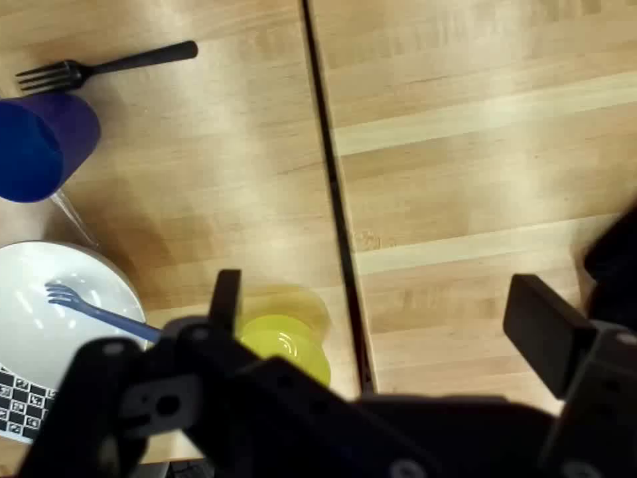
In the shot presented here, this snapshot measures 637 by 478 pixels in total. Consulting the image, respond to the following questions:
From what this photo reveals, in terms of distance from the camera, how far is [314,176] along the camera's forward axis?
472 mm

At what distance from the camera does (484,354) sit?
22.23 inches

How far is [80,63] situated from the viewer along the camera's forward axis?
42.4 cm

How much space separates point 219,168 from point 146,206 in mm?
88

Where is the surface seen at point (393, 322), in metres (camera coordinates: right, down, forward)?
(0.083, 0.092, 0.545)

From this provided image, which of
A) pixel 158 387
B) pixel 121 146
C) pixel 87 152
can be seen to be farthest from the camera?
pixel 121 146

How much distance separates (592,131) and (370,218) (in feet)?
0.695

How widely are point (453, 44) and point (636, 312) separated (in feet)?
0.963

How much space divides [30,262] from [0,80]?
0.574 feet

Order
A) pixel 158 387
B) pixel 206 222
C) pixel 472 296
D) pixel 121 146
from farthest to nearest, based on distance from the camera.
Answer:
pixel 472 296 > pixel 206 222 > pixel 121 146 > pixel 158 387

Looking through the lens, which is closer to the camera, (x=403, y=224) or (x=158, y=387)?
(x=158, y=387)

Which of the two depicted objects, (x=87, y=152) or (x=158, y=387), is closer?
(x=158, y=387)

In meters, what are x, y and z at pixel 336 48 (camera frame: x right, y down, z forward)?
(0.015, -0.165, 0.422)

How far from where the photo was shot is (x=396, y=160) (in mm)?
465

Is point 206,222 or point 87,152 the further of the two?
point 206,222

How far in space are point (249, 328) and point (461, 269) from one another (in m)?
0.234

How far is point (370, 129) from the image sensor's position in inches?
17.83

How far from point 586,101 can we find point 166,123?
0.377m

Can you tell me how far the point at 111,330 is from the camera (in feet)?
1.704

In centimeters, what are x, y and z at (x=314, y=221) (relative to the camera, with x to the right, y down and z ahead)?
(-0.4, -1.8, 49.2)

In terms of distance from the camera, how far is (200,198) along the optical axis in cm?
48.1

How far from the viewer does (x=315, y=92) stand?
1.451 ft

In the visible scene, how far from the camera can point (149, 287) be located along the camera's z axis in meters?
0.526
